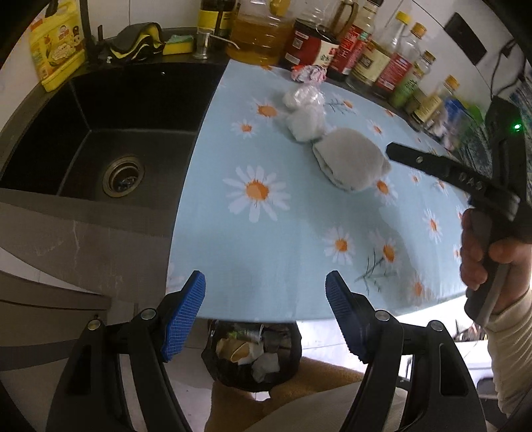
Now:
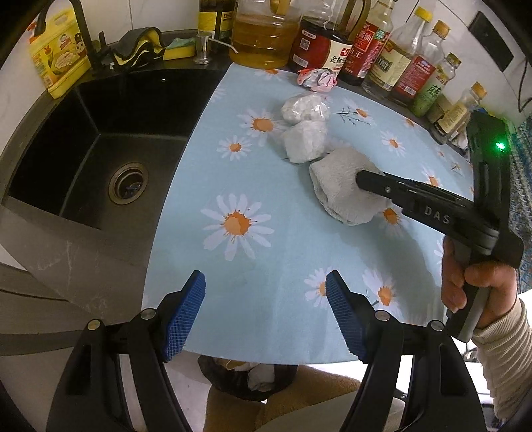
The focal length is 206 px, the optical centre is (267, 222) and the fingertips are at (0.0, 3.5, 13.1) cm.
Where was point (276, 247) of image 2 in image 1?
[294, 210]
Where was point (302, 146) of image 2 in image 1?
[308, 126]
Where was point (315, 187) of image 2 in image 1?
[320, 162]
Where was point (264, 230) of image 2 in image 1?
[282, 196]
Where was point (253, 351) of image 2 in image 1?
[285, 307]
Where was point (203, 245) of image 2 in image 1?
[228, 209]
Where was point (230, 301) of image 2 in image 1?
[259, 259]
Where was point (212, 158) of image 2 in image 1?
[227, 136]
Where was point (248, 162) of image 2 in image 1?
[259, 140]
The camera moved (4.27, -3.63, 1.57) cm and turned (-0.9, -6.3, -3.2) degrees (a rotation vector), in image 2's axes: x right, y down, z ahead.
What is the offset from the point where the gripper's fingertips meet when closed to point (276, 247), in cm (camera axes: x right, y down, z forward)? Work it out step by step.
In image 1: (294, 210)
Lens distortion: small
Corrected for the turn = (294, 210) rotated by (0.9, 6.3, 3.2) degrees = (318, 209)
Disparity in x = 318 - 276 = 42 px
Pixels from centre = 318 - 267 = 51 px
Depth = (focal length * move right - pixels from centre * move ahead) / disparity = (206 * 4.27 - 51 * 1.57) / 42 = (879.62 - 80.07) / 42 = 799.55 / 42 = 19.0 cm
Right of the camera = (x - centre x) * depth / focal length = (276 - 267) * 19.0 / 206 = 0.8 cm
Down from the camera = (y - centre y) * depth / focal length = (247 - 222) * 19.0 / 206 = 2.3 cm
Offset = (right, down, depth) - fingertips = (0.8, 2.3, 19.0) - (0.0, 3.5, 13.1) = (0.8, -1.2, 5.9) cm
Is that point where the fingertips would close? no
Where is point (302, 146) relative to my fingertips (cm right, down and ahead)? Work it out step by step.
In image 1: (308, 126)
Lens distortion: too large to triangulate
Depth ~ 19.4 cm
Right of the camera ~ 3.5 cm
Down from the camera ~ -7.6 cm
Offset = (right, down, depth) - fingertips = (3.5, -7.6, 19.4) - (0.0, 3.5, 13.1) = (3.5, -11.1, 6.3) cm
Is that point where the fingertips would close? no
